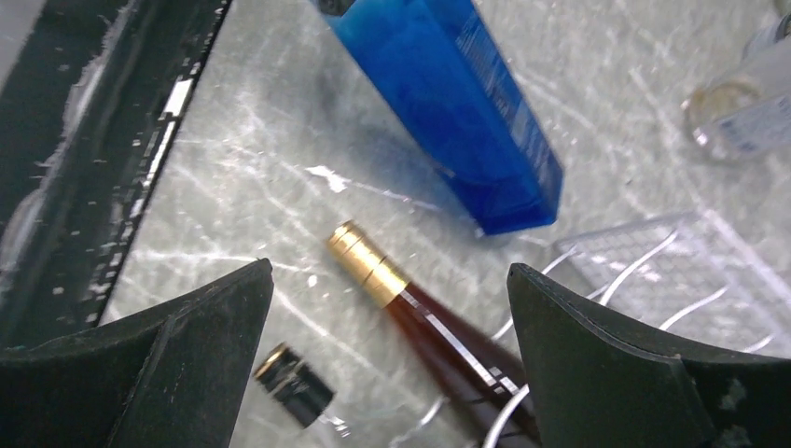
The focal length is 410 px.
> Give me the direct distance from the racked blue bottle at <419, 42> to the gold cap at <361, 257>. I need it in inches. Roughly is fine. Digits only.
6
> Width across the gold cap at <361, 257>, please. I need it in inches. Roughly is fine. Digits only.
1
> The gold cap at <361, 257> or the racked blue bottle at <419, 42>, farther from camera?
gold cap
